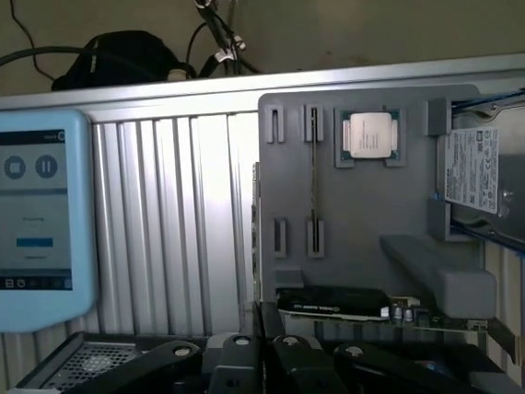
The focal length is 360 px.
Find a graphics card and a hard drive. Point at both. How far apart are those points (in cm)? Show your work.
Graphics card: pixel (332, 304), depth ≈ 29.6 cm
Hard drive: pixel (475, 168), depth ≈ 27.6 cm
Offset in the image plane ≈ 15.2 cm
Depth offset = 29.6 - 27.6 = 2.0 cm
Straight-line distance = √(offset in the image plane² + depth offset²) = √(15.2² + 2.0²) = 15.3 cm
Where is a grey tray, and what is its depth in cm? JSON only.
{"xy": [395, 220], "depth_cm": 35.5}
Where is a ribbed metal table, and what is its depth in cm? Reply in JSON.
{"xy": [176, 220], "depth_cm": 38.6}
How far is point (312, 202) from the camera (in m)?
0.358
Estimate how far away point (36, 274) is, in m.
0.372
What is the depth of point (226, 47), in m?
0.800
